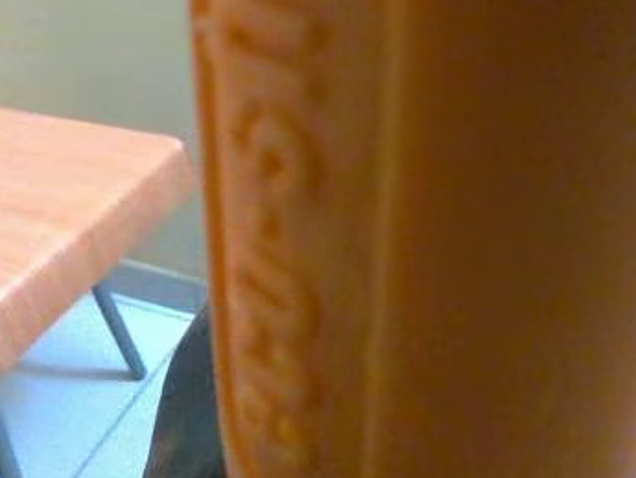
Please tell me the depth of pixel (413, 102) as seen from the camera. 45 millimeters
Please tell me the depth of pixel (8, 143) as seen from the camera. 306 millimeters
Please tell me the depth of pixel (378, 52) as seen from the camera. 45 millimeters
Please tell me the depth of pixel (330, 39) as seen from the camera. 46 millimeters
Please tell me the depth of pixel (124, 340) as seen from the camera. 1102 millimeters
